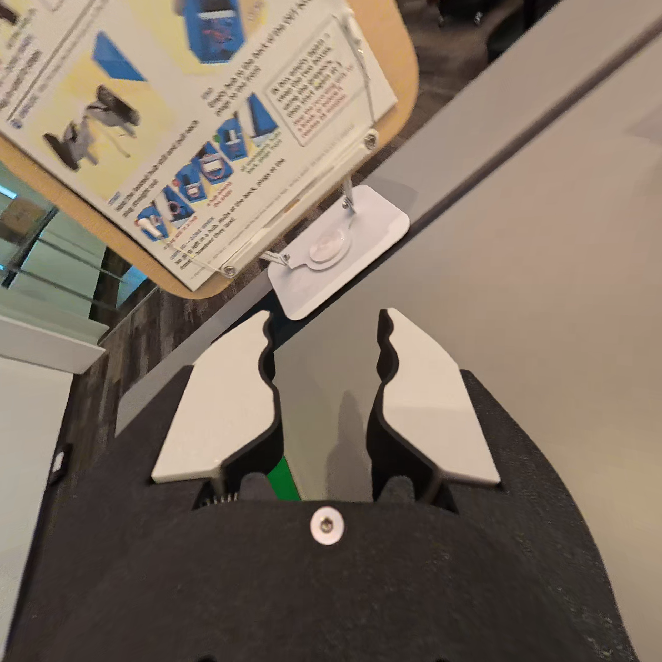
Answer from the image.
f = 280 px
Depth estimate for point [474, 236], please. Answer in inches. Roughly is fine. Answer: 13 inches
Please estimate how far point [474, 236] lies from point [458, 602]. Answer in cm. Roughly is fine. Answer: 35 centimeters
